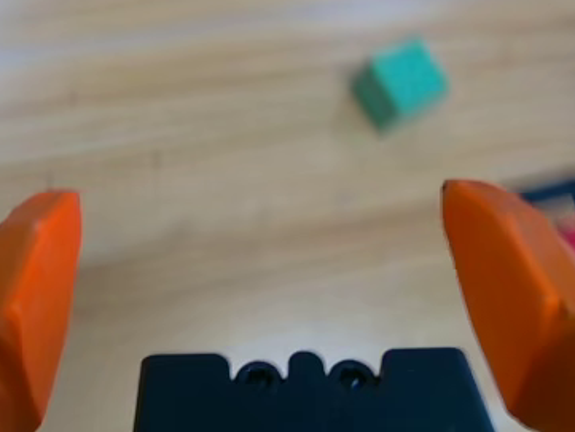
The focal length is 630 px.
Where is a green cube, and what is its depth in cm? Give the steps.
Pixel: (402, 80)
Opposite edges: (360, 102), (437, 63)
Apparent span = √((437 - 360)² + (102 - 63)²) = 86 px
Physical span ≈ 5.3 cm
Depth = focal length × physical span / apparent span = 630 × 5.3 / 86 = 38.8 cm
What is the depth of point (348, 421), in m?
0.073
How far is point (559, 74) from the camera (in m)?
0.454
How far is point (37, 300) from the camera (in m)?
0.103
